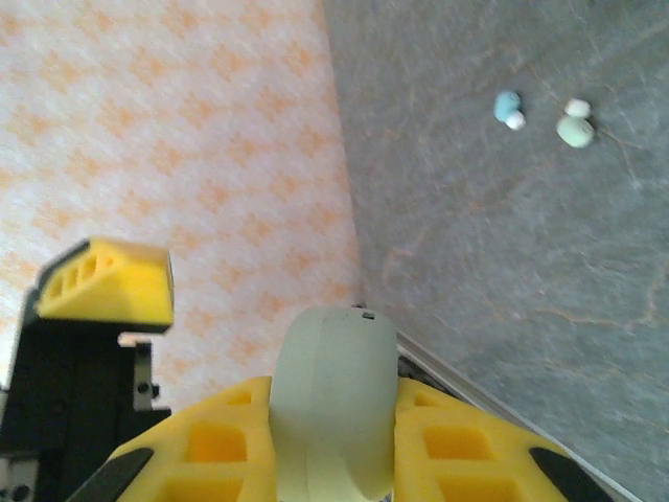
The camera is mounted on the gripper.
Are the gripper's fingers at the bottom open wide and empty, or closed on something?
Closed on a rounded, pale grey-green object.

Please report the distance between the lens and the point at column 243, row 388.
8 cm

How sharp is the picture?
The picture is a bit soft and grainy, with little fine detail.

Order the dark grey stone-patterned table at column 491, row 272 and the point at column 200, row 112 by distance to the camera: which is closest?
the dark grey stone-patterned table at column 491, row 272

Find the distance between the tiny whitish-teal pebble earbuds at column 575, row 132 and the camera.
24 cm

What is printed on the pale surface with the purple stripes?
It has no purple stripes; its pattern is orange.

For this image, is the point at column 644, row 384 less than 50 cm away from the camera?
yep

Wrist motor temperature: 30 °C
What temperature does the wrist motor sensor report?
30 °C

